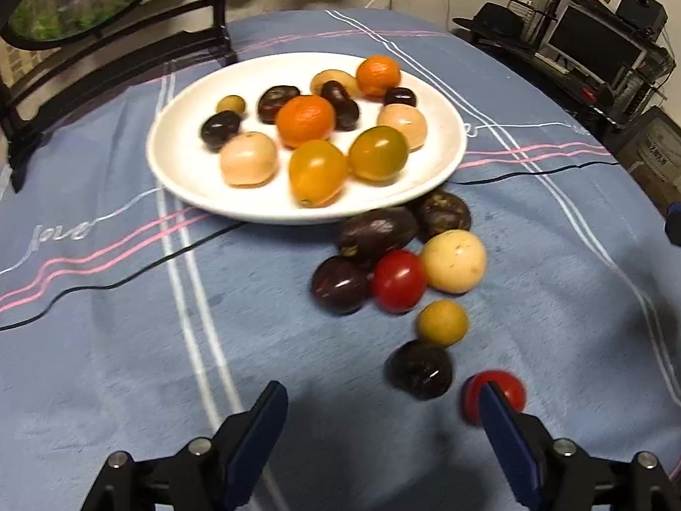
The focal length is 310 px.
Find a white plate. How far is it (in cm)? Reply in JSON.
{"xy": [180, 161], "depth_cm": 18.0}
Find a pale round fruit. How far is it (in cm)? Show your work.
Location: (454, 257)
Edges: (447, 231), (464, 293)
Span in pixels = sqrt((464 - 447)^2 + (293 - 231)^2) = 64 px
Physical span ≈ 3.6 cm
Depth = focal length * physical span / span in pixels = 310 * 3.6 / 64 = 17.4 cm
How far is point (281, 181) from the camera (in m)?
0.195
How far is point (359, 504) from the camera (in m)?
0.124
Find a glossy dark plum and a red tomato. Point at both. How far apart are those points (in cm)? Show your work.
Glossy dark plum: pixel (420, 368), depth ≈ 14.1 cm
Red tomato: pixel (401, 280), depth ≈ 15.9 cm
Difference in the image plane ≈ 4.2 cm
Depth difference = 15.9 - 14.1 = 1.8 cm
Total distance = sqrt(difference in the image plane^2 + depth difference^2) = sqrt(4.2^2 + 1.8^2) = 4.6 cm
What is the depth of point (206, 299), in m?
0.160
